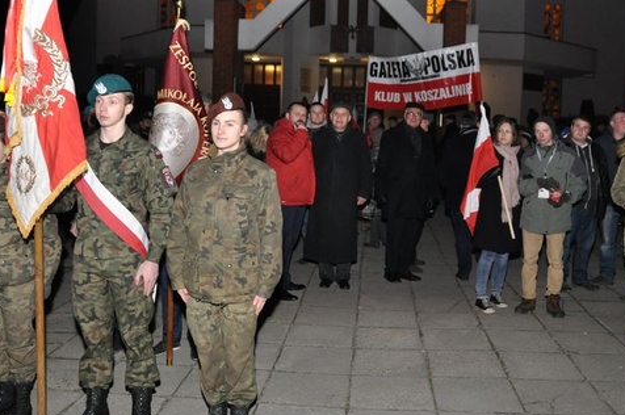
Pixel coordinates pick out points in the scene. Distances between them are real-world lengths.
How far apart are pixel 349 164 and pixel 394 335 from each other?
252 cm

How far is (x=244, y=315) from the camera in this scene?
4.13 m

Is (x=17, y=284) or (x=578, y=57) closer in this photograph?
(x=17, y=284)

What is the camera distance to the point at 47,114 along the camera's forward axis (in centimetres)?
416

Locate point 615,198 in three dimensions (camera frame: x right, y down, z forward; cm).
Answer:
(286, -8, 638)

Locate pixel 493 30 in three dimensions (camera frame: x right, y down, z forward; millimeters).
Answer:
(6165, -6029, 23007)

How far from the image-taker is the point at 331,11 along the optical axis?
75.8 ft

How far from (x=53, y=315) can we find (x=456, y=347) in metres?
4.05

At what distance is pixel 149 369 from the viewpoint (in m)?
4.47

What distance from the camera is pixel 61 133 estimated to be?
13.5ft

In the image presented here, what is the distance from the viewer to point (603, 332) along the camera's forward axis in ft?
22.3

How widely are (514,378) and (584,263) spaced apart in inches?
147

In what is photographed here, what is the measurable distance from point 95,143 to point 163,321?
98.6 inches

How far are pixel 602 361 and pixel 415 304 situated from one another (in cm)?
237

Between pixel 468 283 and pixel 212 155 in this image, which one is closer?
pixel 212 155

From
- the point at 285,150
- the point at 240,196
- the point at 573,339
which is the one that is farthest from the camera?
the point at 285,150

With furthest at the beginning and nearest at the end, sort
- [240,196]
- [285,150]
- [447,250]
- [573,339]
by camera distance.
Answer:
1. [447,250]
2. [285,150]
3. [573,339]
4. [240,196]

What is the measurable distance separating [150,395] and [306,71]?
20602mm

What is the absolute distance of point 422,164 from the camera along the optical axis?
889cm

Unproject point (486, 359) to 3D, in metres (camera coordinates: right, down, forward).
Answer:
(1.52, 1.32, 6.01)

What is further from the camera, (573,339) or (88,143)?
(573,339)

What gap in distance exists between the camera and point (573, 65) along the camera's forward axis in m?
24.6

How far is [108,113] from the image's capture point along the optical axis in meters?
4.30
